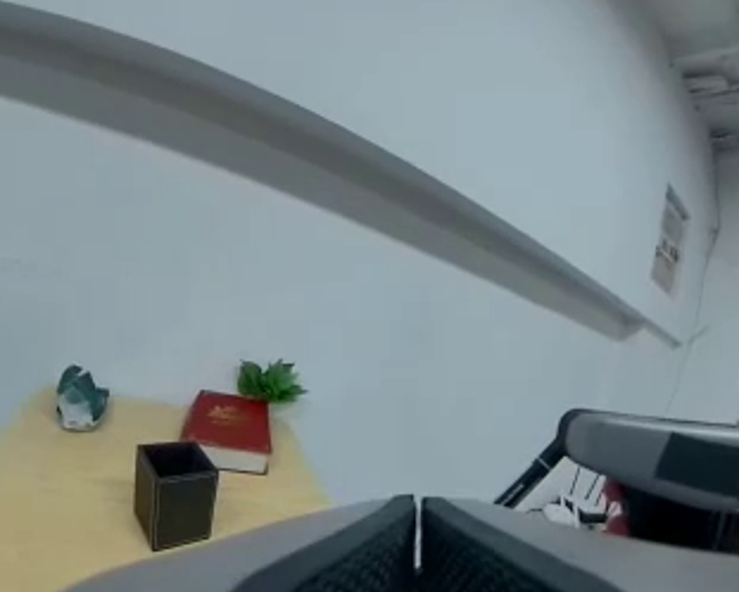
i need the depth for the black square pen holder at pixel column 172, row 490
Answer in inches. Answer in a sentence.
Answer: In camera coordinates, the black square pen holder at pixel column 172, row 490 has a depth of 16.2 in.
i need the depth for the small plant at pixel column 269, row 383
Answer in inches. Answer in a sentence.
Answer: In camera coordinates, the small plant at pixel column 269, row 383 has a depth of 36.5 in.
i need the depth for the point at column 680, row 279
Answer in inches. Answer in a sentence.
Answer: In camera coordinates, the point at column 680, row 279 has a depth of 70.0 in.
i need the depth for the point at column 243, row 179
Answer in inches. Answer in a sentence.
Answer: In camera coordinates, the point at column 243, row 179 has a depth of 34.4 in.
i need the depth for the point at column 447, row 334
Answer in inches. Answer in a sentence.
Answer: In camera coordinates, the point at column 447, row 334 has a depth of 46.9 in.
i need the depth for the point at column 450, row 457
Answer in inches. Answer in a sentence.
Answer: In camera coordinates, the point at column 450, row 457 has a depth of 50.2 in.
